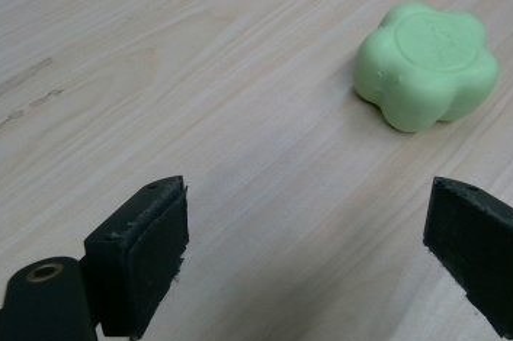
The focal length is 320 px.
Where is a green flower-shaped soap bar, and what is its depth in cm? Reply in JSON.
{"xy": [427, 68], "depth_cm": 13.8}
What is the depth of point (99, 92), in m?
0.179
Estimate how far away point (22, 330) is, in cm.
4.9
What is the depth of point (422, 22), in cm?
14.9
